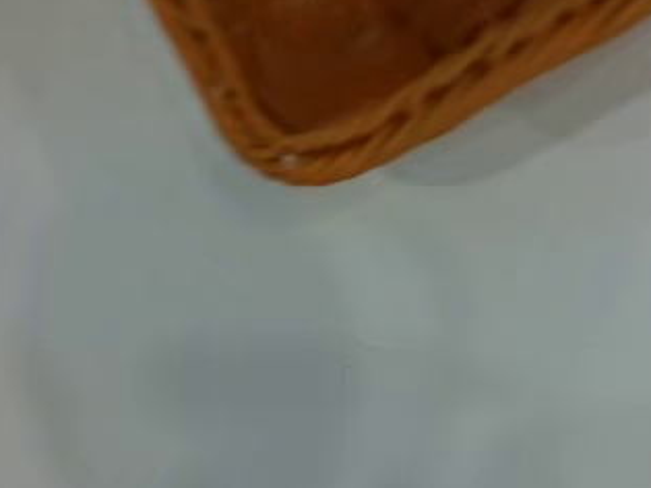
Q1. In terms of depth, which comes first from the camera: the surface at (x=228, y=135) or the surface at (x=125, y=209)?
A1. The surface at (x=228, y=135)

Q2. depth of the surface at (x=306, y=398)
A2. ~46.0 cm

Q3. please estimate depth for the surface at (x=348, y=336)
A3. ~45.1 cm

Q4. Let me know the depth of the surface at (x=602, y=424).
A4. ~41.1 cm

